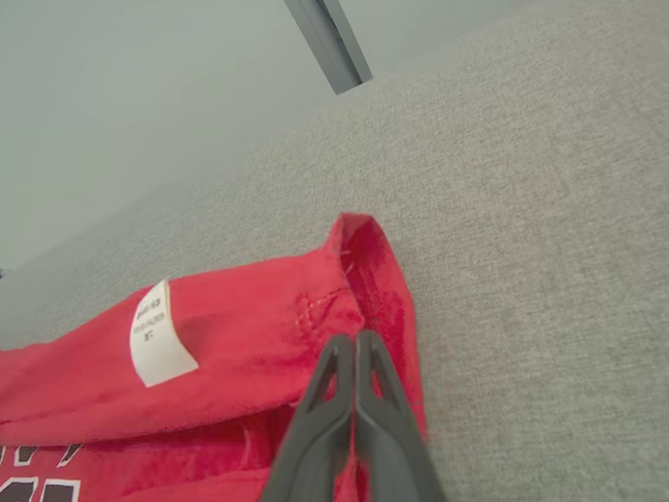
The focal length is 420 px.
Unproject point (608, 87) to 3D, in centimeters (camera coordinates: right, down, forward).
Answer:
(12.1, -7.2, 19.0)

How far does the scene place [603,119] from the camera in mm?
178

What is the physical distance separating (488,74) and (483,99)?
29mm

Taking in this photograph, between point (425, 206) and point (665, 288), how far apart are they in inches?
3.84

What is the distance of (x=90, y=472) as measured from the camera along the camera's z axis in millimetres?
171

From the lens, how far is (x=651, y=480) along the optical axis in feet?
0.295

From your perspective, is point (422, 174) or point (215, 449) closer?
point (215, 449)

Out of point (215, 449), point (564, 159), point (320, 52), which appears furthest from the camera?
point (320, 52)

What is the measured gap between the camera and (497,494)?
0.337 ft

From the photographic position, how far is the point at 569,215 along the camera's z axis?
152 mm

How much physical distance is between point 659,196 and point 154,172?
0.856 m

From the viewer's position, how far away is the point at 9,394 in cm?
19.7

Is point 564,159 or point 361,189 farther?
point 361,189

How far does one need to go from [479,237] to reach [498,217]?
12 millimetres

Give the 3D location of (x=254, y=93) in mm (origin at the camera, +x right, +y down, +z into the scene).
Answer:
(-129, -253, 724)

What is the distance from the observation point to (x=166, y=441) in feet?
0.524

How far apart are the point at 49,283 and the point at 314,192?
30.9cm

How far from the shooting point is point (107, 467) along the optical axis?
6.61 inches

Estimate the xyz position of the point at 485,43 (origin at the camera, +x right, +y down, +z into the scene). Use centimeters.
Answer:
(9.9, -13.5, 29.0)

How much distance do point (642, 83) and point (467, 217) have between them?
0.311ft

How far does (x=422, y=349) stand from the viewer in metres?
0.143

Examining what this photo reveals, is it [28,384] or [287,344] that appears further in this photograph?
[28,384]

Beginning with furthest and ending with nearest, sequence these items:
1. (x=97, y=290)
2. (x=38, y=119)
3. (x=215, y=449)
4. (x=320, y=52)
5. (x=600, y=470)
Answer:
1. (x=38, y=119)
2. (x=320, y=52)
3. (x=97, y=290)
4. (x=215, y=449)
5. (x=600, y=470)
